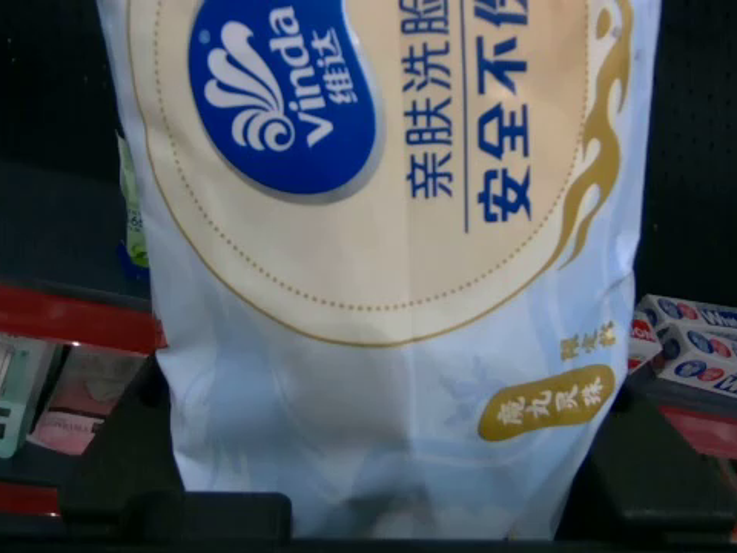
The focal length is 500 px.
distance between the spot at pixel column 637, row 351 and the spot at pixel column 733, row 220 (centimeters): 41
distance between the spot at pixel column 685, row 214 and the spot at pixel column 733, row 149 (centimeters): 9
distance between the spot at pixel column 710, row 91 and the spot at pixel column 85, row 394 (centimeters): 88
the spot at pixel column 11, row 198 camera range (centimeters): 40
